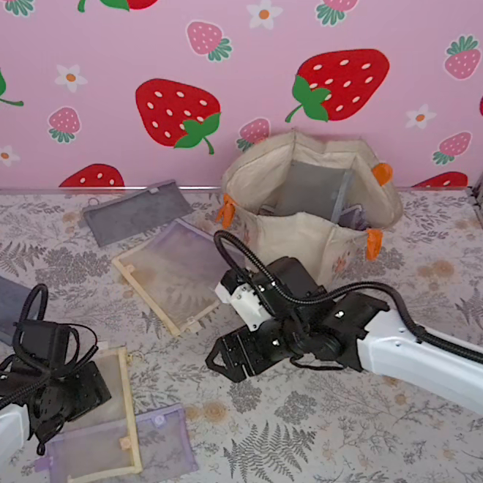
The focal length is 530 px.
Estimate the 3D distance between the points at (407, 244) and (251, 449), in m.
0.565
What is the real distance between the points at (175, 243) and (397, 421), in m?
0.545
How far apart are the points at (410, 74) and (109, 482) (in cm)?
93.1
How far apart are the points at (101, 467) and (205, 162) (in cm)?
67.3
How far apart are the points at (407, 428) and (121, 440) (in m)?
0.474
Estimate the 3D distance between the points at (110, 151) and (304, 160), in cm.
43.6
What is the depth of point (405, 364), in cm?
55.0
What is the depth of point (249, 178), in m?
1.043
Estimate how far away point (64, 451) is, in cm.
86.6
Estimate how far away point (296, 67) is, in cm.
104.2
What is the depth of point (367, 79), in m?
1.062
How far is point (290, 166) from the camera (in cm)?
106.0
